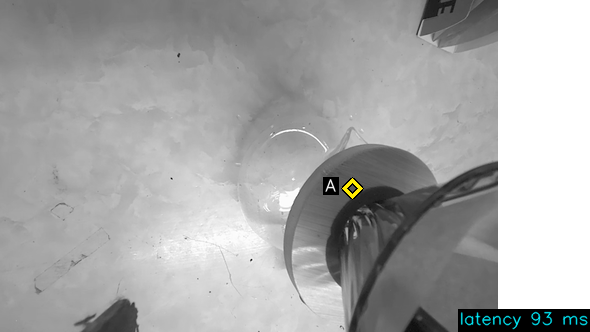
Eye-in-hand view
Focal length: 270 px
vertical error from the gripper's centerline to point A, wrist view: 0.5 in up
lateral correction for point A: right
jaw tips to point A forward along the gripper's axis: 2.3 in
